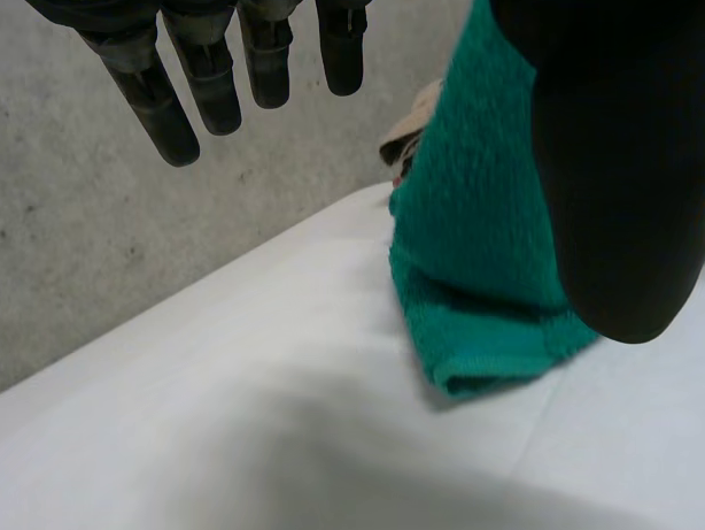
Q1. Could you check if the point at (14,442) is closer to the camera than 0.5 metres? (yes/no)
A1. Yes.

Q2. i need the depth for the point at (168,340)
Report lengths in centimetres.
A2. Roughly 42.4 centimetres.

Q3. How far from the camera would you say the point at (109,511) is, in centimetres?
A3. Roughly 20.9 centimetres.

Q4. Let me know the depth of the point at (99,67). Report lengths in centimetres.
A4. Roughly 56.4 centimetres.

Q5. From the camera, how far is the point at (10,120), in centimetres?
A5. Roughly 50.0 centimetres.

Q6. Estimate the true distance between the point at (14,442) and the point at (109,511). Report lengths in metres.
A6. Roughly 0.188 metres.

